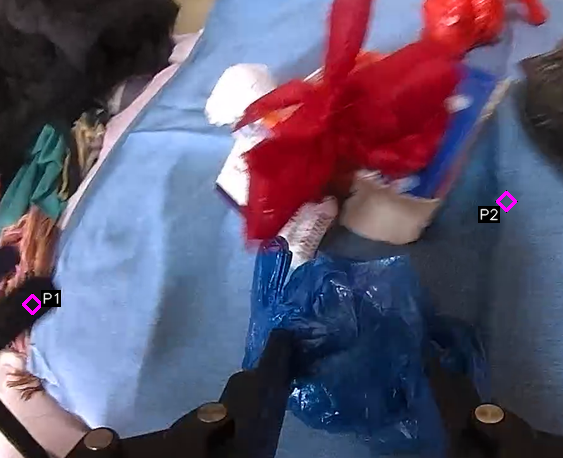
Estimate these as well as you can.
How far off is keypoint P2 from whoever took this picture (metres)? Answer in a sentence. In this image, the depth of keypoint P2 is roughly 0.163 m.
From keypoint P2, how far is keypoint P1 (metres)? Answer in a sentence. The distance from keypoint P2 to keypoint P1 is 0.218 m.
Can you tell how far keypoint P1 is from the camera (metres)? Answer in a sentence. The range from the camera to keypoint P1 is 0.137 m.
